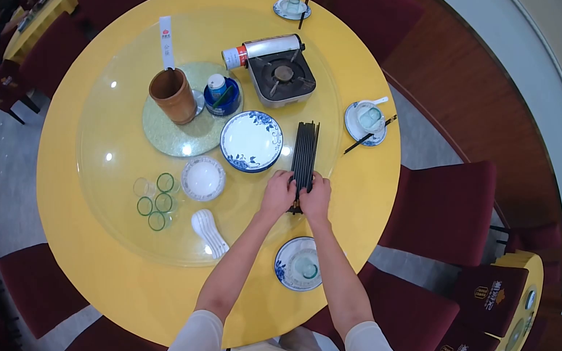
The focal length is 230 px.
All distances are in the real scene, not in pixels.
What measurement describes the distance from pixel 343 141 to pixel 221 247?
0.478m

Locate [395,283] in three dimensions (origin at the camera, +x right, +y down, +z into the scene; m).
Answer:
(0.475, 0.446, 0.766)

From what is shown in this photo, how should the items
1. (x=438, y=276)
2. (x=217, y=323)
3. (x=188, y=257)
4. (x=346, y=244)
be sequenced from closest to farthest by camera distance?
(x=217, y=323), (x=188, y=257), (x=346, y=244), (x=438, y=276)

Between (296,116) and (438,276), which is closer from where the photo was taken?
(296,116)

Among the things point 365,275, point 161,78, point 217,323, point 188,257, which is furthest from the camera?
point 365,275

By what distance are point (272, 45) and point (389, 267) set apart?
1.573 metres

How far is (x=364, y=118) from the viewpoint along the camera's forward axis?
0.690 meters

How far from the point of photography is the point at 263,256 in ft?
1.963

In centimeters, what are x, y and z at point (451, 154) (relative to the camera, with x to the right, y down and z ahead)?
(155.9, -22.3, 161.9)

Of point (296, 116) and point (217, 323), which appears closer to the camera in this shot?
point (217, 323)

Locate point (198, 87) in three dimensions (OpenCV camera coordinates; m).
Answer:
(-0.260, -0.280, 0.639)

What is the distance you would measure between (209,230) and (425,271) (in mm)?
1722

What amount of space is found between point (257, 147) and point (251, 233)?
0.752 ft

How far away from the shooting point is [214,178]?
53.7 cm

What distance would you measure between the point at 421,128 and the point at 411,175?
37.30 inches

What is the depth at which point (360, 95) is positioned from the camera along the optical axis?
0.713m

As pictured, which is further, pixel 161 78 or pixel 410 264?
pixel 410 264

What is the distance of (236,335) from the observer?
561 mm

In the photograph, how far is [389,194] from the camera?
67.6cm

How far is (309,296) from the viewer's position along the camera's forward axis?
23.90 inches

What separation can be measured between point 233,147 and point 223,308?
383mm

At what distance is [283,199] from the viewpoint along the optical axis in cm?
51.9

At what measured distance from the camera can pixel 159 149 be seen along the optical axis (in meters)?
0.612
